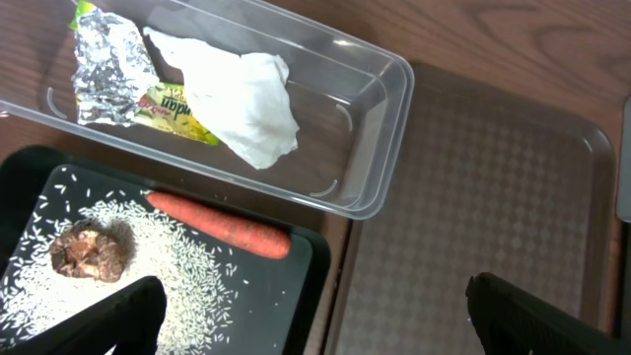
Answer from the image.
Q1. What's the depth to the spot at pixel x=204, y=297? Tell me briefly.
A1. That's 11.6 inches.

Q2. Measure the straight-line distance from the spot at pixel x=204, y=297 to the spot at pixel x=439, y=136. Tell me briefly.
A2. Around 11.5 inches.

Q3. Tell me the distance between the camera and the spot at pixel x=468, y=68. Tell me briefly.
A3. Around 14.8 inches.

